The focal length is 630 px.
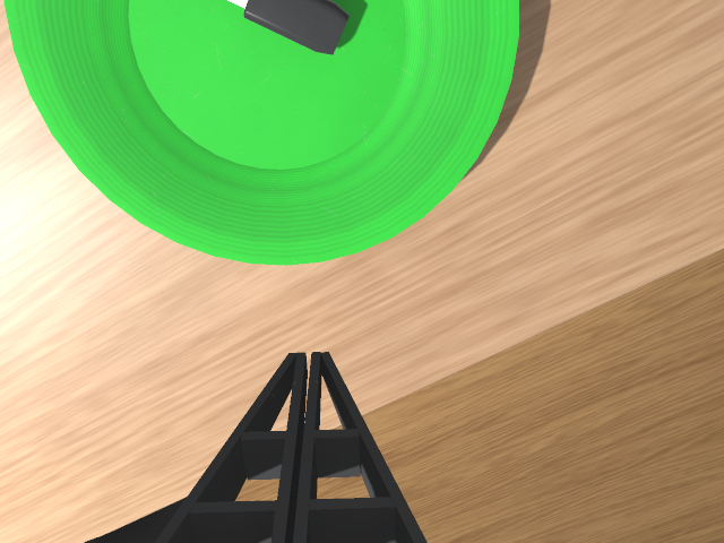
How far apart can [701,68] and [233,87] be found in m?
0.180

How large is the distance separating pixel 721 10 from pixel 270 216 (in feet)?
0.616

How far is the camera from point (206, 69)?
24.1cm

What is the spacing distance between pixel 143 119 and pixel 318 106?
0.225ft

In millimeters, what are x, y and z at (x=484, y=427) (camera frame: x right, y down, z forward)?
(232, 294, 1198)

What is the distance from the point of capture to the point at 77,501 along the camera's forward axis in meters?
0.363

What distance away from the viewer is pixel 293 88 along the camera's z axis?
0.800ft

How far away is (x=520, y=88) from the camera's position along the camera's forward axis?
247 mm

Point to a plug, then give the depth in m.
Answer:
(300, 20), 0.223 m

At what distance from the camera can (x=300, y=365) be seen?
120 millimetres

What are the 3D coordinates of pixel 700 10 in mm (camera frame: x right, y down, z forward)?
(125, -96, 233)

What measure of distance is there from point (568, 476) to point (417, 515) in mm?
316

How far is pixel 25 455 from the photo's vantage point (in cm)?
34.5

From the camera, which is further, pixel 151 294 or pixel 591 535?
pixel 591 535

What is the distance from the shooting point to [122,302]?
297mm

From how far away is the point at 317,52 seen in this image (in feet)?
0.779

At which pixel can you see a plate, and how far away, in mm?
[268,115], 249 mm

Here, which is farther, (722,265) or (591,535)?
(591,535)
